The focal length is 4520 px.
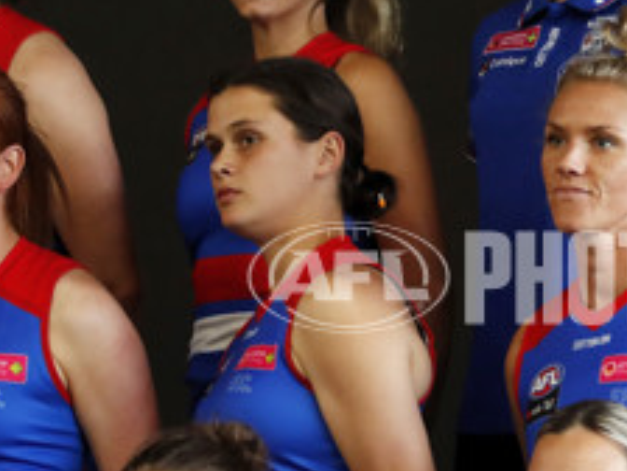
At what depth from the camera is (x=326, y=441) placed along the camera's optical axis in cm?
572

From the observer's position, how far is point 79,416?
5.95m

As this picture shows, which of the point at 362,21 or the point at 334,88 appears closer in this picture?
the point at 334,88

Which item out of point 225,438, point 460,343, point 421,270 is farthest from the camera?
point 460,343

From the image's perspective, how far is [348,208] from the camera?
243 inches

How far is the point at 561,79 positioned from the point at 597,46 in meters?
0.17

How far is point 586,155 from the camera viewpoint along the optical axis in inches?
221

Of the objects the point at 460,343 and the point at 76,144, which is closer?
the point at 76,144

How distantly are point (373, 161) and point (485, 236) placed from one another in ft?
0.74

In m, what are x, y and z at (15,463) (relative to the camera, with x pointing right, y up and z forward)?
(-0.38, -0.29, 5.85)

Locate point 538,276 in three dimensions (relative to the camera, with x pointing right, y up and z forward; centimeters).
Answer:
(32, -6, 640)

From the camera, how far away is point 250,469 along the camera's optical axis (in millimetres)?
5479

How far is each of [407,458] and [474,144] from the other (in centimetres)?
123

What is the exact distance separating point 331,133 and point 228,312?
528 millimetres

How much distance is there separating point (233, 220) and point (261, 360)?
29cm

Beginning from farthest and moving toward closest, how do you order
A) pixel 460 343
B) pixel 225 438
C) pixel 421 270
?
1. pixel 460 343
2. pixel 421 270
3. pixel 225 438

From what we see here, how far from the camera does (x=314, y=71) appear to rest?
6149mm

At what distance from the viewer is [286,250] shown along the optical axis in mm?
6011

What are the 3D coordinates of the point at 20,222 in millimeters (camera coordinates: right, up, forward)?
(-400, 17, 6211)

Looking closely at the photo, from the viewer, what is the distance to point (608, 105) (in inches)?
222

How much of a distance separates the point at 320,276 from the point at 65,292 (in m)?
0.38

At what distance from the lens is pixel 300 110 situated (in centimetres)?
606

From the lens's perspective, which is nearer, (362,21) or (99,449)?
(99,449)
